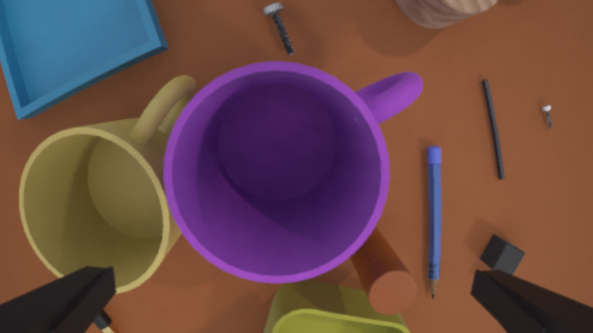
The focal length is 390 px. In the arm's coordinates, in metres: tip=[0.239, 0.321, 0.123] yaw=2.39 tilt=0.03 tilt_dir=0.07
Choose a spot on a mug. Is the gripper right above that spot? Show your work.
Mug: pixel (282, 168)
Going straight down, the gripper lands at: (288, 183)
Gap right in the picture: about -0.005 m
Gap up in the picture: about 0.009 m
Picture right, in the arm's axes = (cos(yaw), sin(yaw)) = (cos(2.39), sin(2.39)) = (-0.731, 0.683)
Picture up, in the arm's axes = (-sin(yaw), cos(yaw)) = (-0.683, -0.731)
Move = gap right * picture right + gap up * picture up = -0.005 * (-0.731, 0.683) + 0.009 * (-0.683, -0.731) = (-0.002, -0.010) m
Target = tip + move = (0.239, 0.321) + (-0.002, -0.010) = (0.237, 0.311) m
Distance to move = sqrt((-0.002)^2 + (-0.010)^2) = 0.010 m
Lined up (within 0.02 m)? 0.010 < 0.02, so yes
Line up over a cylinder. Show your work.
Cylinder: pixel (384, 275)
Going straight down, the gripper lands at: (288, 183)
Gap right in the picture: about 0.044 m
Gap up in the picture: about -0.027 m
Picture right, in the arm's axes = (cos(yaw), sin(yaw)) = (cos(2.39), sin(2.39)) = (-0.731, 0.683)
Picture up, in the arm's axes = (-sin(yaw), cos(yaw)) = (-0.683, -0.731)
Move = gap right * picture right + gap up * picture up = 0.044 * (-0.731, 0.683) + (-0.027) * (-0.683, -0.731) = (-0.014, 0.050) m
Target = tip + move = (0.239, 0.321) + (-0.014, 0.050) = (0.225, 0.371) m
Distance to move = sqrt((-0.014)^2 + 0.050^2) = 0.052 m
Lined up to begin with (within 0.02 m)? 0.052 >= 0.02, so no
